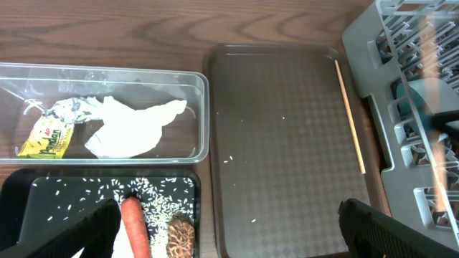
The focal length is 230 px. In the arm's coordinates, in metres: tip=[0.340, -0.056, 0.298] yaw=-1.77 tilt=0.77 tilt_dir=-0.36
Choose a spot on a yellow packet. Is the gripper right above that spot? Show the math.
Yellow packet: pixel (46, 143)
Where the gripper would land: (201, 204)
Offset right in the picture: about -0.224 m
Offset up in the picture: about 0.079 m
Picture right, in the arm's axes = (cos(yaw), sin(yaw)) = (cos(-1.77), sin(-1.77)) = (-0.198, -0.980)
Picture up, in the arm's axes = (-sin(yaw), cos(yaw)) = (0.980, -0.198)
Move = offset right * picture right + offset up * picture up = -0.224 * (-0.198, -0.980) + 0.079 * (0.980, -0.198) = (0.122, 0.204) m
New position = tip + move = (0.340, -0.056) + (0.122, 0.204) = (0.462, 0.148) m
Distance to move = sqrt(0.122^2 + 0.204^2) = 0.238 m
Lined up (within 0.02 m)? 0.238 >= 0.02, so no
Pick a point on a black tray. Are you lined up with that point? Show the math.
Black tray: pixel (285, 172)
Where the gripper would land: (201, 204)
Offset right in the picture: about 0.147 m
Offset up in the picture: about 0.055 m
Picture right, in the arm's axes = (cos(yaw), sin(yaw)) = (cos(-1.77), sin(-1.77)) = (-0.198, -0.980)
Picture up, in the arm's axes = (-sin(yaw), cos(yaw)) = (0.980, -0.198)
Move = offset right * picture right + offset up * picture up = 0.147 * (-0.198, -0.980) + 0.055 * (0.980, -0.198) = (0.025, -0.155) m
New position = tip + move = (0.340, -0.056) + (0.025, -0.155) = (0.365, -0.211) m
Distance to move = sqrt(0.025^2 + (-0.155)^2) = 0.157 m
Lined up (within 0.02 m)? 0.157 >= 0.02, so no
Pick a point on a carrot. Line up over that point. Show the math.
Carrot: pixel (131, 207)
Where the gripper would land: (201, 204)
Offset right in the picture: about -0.103 m
Offset up in the picture: about -0.005 m
Picture right, in the arm's axes = (cos(yaw), sin(yaw)) = (cos(-1.77), sin(-1.77)) = (-0.198, -0.980)
Picture up, in the arm's axes = (-sin(yaw), cos(yaw)) = (0.980, -0.198)
Move = offset right * picture right + offset up * picture up = -0.103 * (-0.198, -0.980) + (-0.005) * (0.980, -0.198) = (0.015, 0.102) m
New position = tip + move = (0.340, -0.056) + (0.015, 0.102) = (0.355, 0.046) m
Distance to move = sqrt(0.015^2 + 0.102^2) = 0.103 m
Lined up before the move (within 0.02 m)? 0.103 >= 0.02, so no
